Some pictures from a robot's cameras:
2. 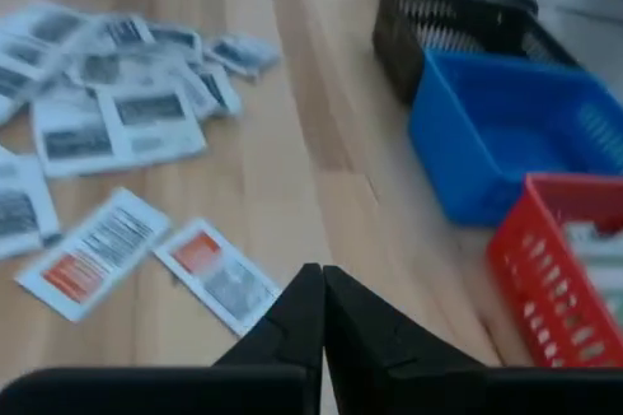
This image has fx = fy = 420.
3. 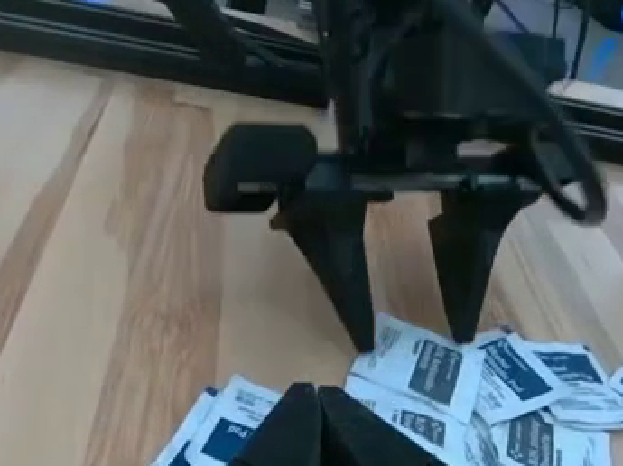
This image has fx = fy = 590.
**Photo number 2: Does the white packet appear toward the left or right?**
left

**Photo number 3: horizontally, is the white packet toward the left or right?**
right

